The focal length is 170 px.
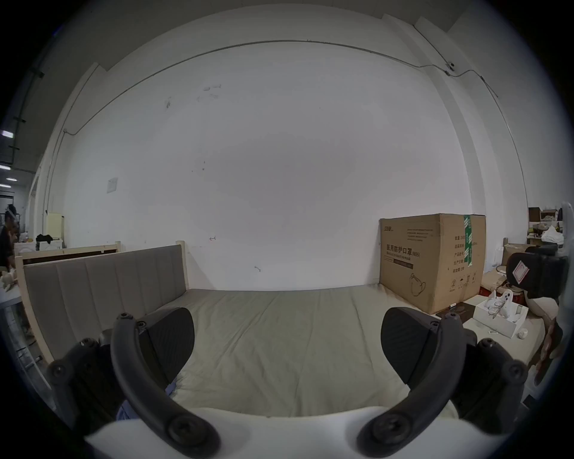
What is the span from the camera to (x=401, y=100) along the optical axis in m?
1.166

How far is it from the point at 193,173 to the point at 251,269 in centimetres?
88.8

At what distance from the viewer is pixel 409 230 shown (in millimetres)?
830

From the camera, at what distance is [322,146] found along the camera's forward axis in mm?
1187

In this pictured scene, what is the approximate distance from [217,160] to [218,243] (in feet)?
2.115

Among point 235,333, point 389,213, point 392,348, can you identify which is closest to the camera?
point 392,348

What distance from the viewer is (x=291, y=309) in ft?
2.836

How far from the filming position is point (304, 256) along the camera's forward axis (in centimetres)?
118.6

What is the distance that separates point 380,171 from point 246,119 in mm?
1174

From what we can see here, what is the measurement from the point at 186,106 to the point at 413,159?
86.76 inches

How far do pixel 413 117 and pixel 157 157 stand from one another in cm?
254.0

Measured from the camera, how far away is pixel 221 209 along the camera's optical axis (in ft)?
3.890

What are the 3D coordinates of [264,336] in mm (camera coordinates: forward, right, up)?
(608, -95, -435)

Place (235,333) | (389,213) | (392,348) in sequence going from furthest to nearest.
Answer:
(389,213) → (235,333) → (392,348)

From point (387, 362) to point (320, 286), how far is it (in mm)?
816

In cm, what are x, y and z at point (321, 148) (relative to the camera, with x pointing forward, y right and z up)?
(118.7, 26.0, 62.4)

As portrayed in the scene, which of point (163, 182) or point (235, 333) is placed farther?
point (163, 182)

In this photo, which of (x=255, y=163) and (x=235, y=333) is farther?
(x=255, y=163)

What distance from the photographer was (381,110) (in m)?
1.175

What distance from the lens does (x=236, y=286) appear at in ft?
3.885

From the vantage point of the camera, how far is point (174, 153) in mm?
1186

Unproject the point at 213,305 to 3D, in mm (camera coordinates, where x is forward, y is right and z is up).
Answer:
(884, -436, -448)
